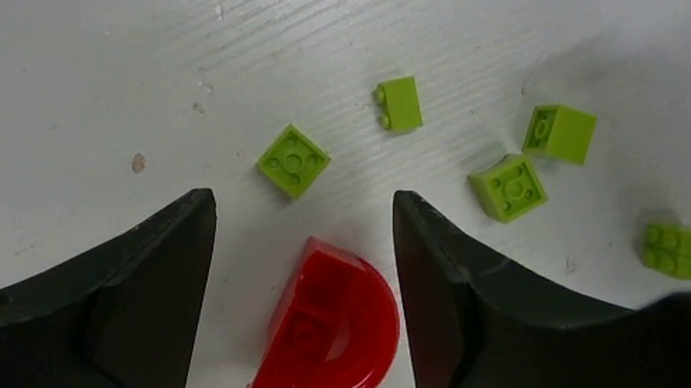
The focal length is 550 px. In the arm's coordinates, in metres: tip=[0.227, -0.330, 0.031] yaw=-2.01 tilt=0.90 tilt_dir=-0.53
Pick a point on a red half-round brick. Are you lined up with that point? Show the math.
Red half-round brick: at (328, 332)
Where the gripper would land if it went straight down: (307, 197)
Offset right in the picture ≈ 0.005 m
Offset up in the picture ≈ -0.037 m
Picture right, in the arm's axes = (cos(yaw), sin(yaw)) = (cos(-2.01), sin(-2.01)) = (-0.425, -0.905)
Picture up, in the arm's axes = (-sin(yaw), cos(yaw)) = (0.905, -0.425)
Move = offset right × picture right + offset up × picture up = 0.005 × (-0.425, -0.905) + (-0.037) × (0.905, -0.425) = (-0.036, 0.011) m
Target = tip + move = (0.227, -0.330) + (-0.036, 0.011) = (0.191, -0.319) m
Distance to move = √((-0.036)² + 0.011²) = 0.038 m
Lined up (within 0.02 m)? 0.038 ≥ 0.02, so no
